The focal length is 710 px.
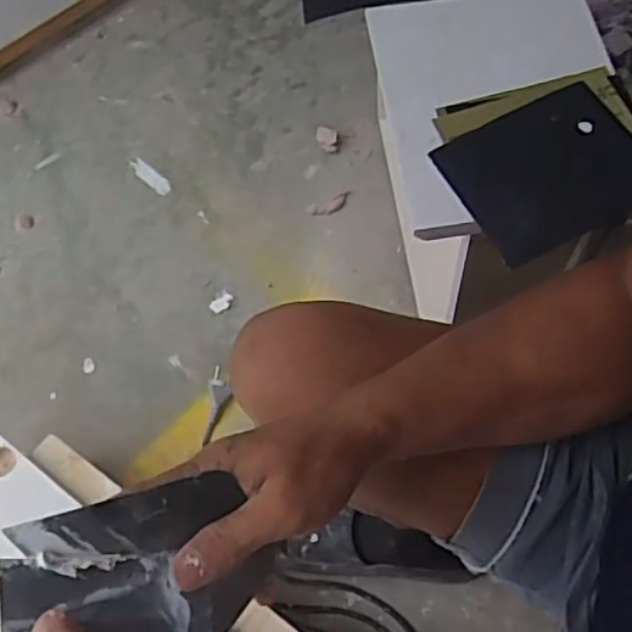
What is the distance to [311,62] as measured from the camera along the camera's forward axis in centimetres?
120.0

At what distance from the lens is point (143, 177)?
3.708ft

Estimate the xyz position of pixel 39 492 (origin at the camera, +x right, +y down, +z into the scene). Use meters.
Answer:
(-0.304, 0.194, 0.795)

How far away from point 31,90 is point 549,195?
1024 mm

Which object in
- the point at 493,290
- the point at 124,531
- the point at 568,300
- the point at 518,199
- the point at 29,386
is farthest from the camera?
the point at 29,386

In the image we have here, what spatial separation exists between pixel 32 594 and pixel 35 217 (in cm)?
90.0

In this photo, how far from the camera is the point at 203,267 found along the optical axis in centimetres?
104.5

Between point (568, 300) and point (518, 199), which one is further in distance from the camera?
point (518, 199)

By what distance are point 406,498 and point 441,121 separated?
0.281 meters

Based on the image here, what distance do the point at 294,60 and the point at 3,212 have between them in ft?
1.766

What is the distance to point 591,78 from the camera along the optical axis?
54.2cm

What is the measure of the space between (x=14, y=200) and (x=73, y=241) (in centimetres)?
14.1

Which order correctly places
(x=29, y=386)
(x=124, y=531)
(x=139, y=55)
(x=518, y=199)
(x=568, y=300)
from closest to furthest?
(x=124, y=531) → (x=568, y=300) → (x=518, y=199) → (x=29, y=386) → (x=139, y=55)

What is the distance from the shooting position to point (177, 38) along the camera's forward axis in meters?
1.244

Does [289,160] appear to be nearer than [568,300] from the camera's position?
No

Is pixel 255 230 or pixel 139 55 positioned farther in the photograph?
pixel 139 55

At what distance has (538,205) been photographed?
506mm

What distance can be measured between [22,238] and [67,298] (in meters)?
0.153

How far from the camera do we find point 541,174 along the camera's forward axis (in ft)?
1.679

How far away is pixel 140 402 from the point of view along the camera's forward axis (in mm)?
980

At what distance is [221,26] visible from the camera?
1239 mm

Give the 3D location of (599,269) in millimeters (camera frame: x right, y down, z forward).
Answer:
(180, -29, 445)

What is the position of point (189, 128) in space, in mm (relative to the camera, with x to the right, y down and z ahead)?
(-206, -306, 1156)
